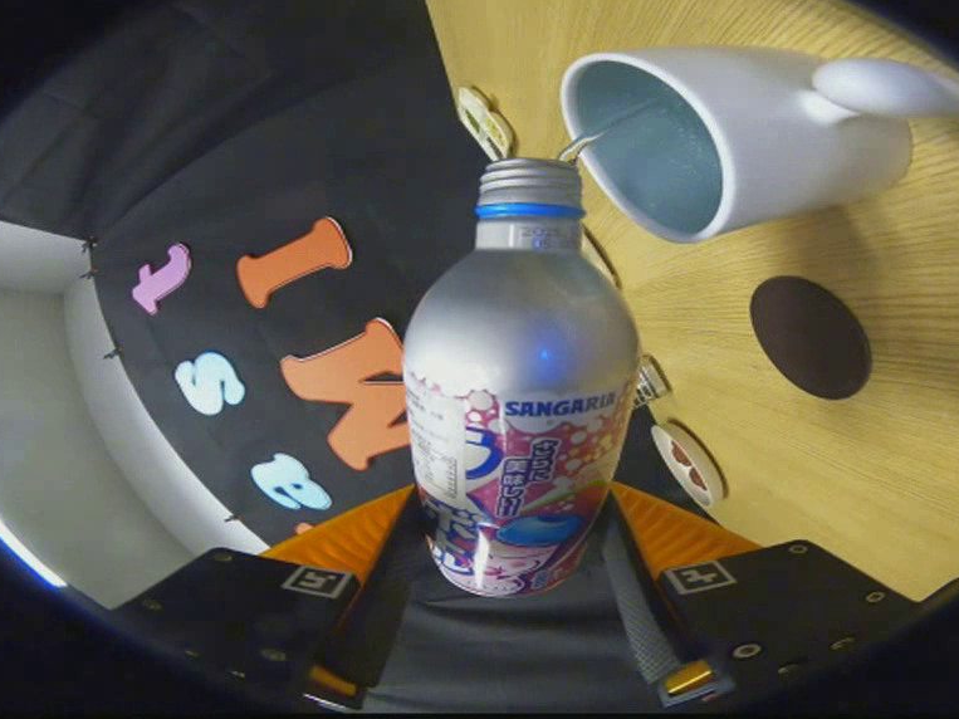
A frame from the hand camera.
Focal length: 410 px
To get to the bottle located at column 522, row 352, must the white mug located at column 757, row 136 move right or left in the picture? Left.
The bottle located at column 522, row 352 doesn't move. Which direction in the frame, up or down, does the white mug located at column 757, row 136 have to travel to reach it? Down.
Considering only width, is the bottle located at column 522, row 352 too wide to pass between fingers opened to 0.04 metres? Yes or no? Yes.
